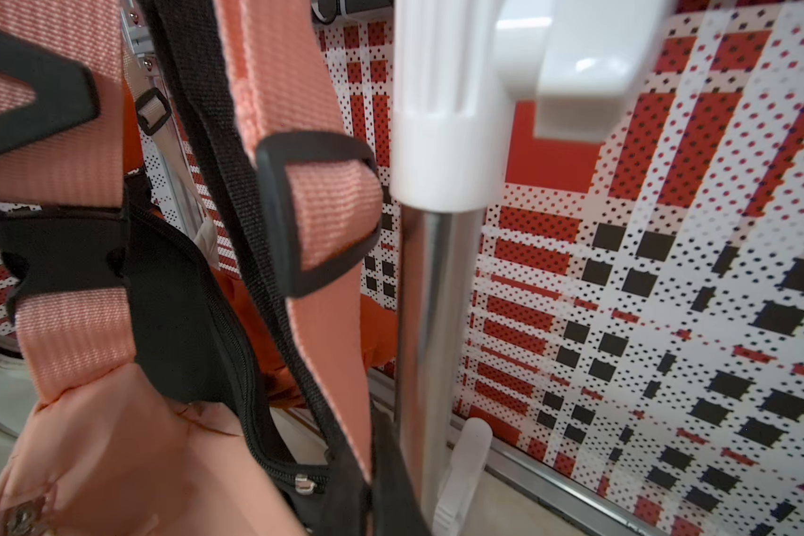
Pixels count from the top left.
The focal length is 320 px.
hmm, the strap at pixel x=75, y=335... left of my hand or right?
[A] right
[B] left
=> B
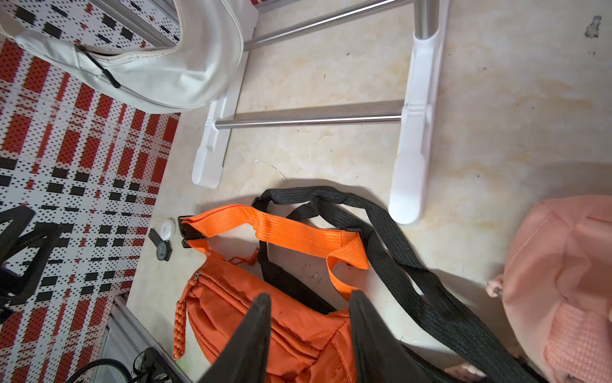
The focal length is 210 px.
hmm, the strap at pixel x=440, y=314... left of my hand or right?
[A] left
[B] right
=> B
